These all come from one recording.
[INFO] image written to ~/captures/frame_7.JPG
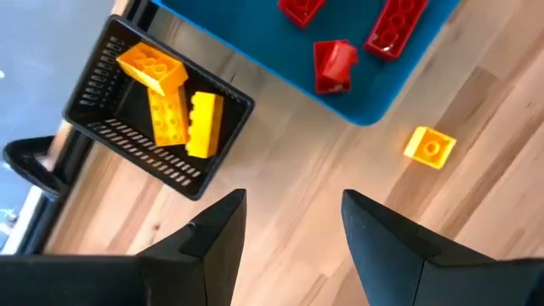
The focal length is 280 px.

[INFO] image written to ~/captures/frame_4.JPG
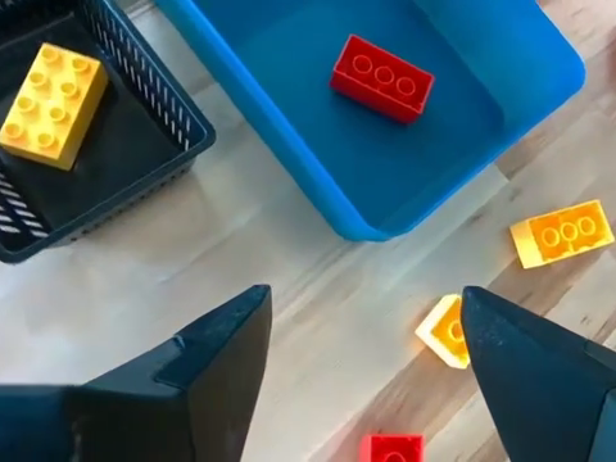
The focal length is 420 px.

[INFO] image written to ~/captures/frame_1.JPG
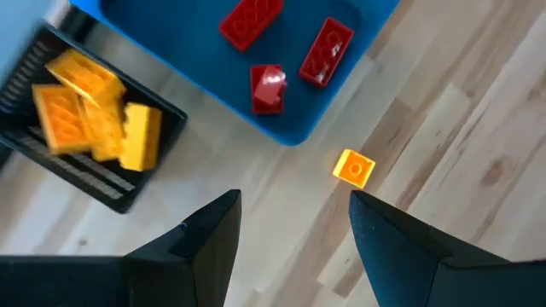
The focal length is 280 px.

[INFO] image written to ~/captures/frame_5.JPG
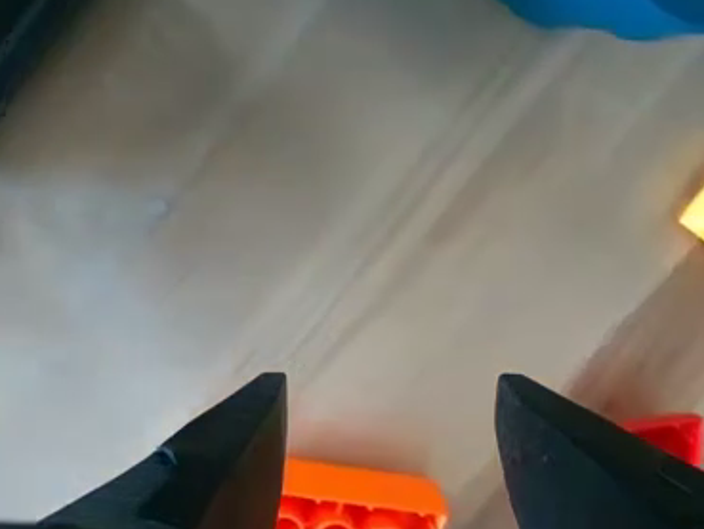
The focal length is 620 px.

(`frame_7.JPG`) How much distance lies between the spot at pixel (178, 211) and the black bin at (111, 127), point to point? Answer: ~0.117m
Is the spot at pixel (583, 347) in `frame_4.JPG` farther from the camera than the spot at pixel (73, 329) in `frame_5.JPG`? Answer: no
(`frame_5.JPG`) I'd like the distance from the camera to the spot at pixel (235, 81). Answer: ~0.173m
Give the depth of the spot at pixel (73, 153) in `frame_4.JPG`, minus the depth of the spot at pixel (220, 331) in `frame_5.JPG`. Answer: 0.065m
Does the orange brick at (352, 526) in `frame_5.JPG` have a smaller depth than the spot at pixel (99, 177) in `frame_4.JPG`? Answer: yes
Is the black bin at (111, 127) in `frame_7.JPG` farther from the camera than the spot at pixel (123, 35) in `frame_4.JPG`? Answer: yes
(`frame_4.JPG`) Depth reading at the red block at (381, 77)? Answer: ~0.283m
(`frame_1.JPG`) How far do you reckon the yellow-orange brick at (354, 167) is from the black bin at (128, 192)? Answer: ~0.241m
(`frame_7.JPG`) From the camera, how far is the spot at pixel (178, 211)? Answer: ~0.324m
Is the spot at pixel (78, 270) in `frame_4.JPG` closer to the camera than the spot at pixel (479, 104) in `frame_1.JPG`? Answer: yes
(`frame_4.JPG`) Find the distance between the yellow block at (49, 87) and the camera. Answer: ~0.243m
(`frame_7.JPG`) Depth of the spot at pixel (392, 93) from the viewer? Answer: ~0.234m
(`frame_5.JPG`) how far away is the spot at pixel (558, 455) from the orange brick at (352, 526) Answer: ~0.123m
